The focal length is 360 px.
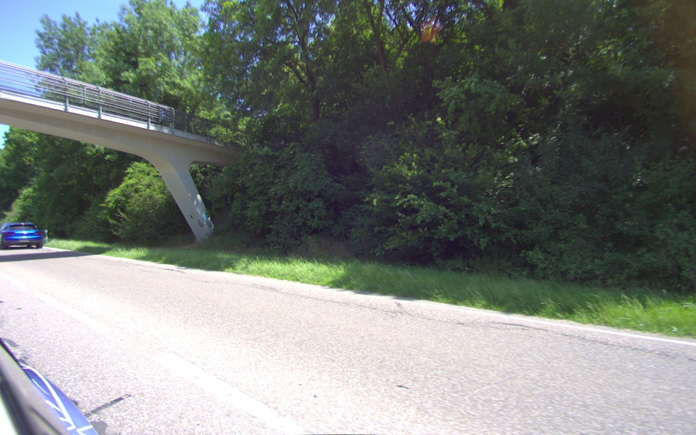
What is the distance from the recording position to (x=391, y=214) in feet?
36.8

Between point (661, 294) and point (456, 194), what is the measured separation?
15.1 ft

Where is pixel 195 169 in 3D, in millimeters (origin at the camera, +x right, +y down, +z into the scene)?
(-10426, -3229, 25701)

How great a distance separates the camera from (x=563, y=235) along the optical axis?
9.01m

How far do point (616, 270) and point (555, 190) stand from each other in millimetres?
2160

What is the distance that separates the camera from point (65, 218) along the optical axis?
117 feet

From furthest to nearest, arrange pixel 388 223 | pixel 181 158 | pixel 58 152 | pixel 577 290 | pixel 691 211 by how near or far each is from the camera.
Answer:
pixel 58 152
pixel 181 158
pixel 388 223
pixel 691 211
pixel 577 290

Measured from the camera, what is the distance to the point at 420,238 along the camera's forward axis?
10.6m

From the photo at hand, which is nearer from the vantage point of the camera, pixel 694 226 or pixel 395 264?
pixel 694 226

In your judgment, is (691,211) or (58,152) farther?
(58,152)

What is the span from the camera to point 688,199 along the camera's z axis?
25.9 feet

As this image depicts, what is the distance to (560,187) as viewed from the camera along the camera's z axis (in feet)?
28.9

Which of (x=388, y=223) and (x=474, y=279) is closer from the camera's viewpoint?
(x=474, y=279)

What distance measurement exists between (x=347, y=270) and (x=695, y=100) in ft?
28.6

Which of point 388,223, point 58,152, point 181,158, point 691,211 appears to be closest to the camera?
point 691,211

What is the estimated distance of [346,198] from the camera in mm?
14675

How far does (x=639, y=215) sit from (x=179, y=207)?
2052 cm

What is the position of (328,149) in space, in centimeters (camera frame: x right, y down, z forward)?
(-73, -332, 1860)

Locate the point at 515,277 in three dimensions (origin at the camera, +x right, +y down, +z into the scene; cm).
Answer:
(438, 150, 919)

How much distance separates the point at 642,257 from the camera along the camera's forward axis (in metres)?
7.85

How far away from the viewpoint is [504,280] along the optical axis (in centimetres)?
898

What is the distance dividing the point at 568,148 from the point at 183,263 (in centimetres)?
1253

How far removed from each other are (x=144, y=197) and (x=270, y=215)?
11.3 m
